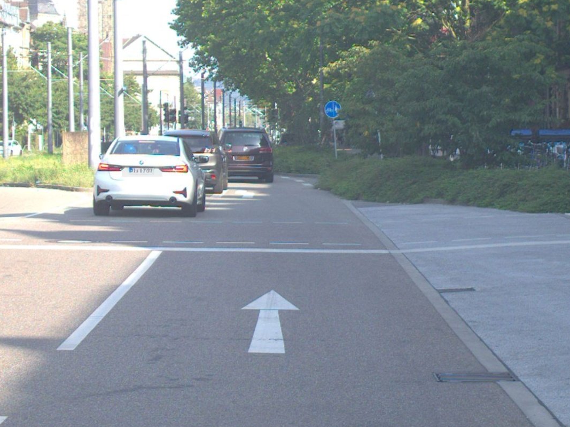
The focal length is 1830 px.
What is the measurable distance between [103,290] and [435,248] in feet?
22.2

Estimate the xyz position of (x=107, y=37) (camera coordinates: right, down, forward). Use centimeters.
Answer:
(-473, -467, 4850)

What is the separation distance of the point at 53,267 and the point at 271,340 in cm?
685

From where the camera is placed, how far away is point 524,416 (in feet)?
33.2

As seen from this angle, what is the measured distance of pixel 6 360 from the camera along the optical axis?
40.2 ft

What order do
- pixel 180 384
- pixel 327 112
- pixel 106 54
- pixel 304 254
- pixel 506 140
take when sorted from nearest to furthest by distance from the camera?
pixel 180 384 → pixel 304 254 → pixel 506 140 → pixel 106 54 → pixel 327 112

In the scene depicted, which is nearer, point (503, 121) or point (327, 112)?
point (503, 121)

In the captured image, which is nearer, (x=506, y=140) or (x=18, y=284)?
(x=18, y=284)

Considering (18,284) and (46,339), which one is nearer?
(46,339)

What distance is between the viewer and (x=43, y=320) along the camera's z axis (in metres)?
14.6

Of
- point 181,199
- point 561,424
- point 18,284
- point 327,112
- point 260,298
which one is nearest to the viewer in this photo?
point 561,424

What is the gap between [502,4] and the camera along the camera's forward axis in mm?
75044

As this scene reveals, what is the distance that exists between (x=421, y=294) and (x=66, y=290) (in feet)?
11.0

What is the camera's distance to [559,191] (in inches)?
1235

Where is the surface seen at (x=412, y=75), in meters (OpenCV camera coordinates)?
(3.16, -3.39, 45.25)

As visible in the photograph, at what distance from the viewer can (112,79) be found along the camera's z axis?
48.7 m

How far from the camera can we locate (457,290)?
17.7m

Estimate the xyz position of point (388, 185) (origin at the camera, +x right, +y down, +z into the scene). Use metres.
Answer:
(2.28, -0.62, 40.51)

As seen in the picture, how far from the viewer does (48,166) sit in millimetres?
55719

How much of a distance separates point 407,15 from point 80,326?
51.5 meters

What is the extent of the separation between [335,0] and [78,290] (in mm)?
52097

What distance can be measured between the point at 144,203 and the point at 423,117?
985cm

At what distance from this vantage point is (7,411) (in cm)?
1004
